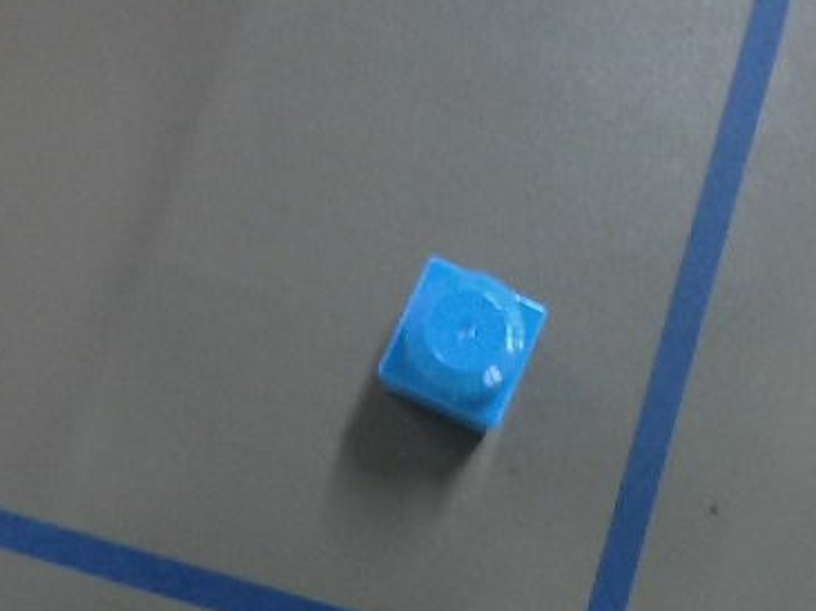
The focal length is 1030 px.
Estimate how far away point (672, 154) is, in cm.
28.8
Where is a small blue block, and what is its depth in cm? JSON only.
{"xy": [462, 344], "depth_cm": 22.4}
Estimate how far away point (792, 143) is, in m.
0.289
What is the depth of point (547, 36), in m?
0.290
